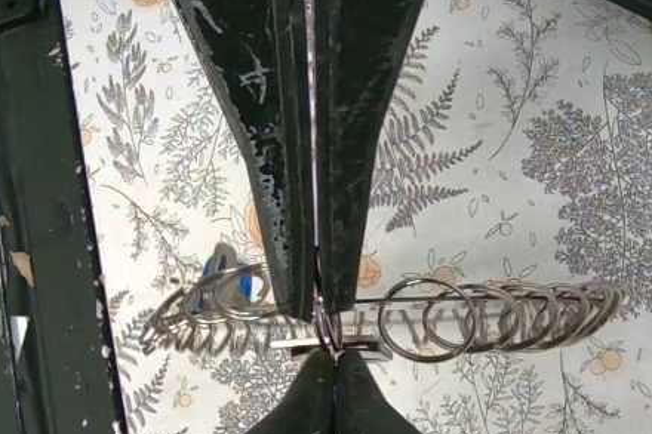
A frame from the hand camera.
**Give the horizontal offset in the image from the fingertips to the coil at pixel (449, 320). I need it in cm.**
right: 5.9 cm

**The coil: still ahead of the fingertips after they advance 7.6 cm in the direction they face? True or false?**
true

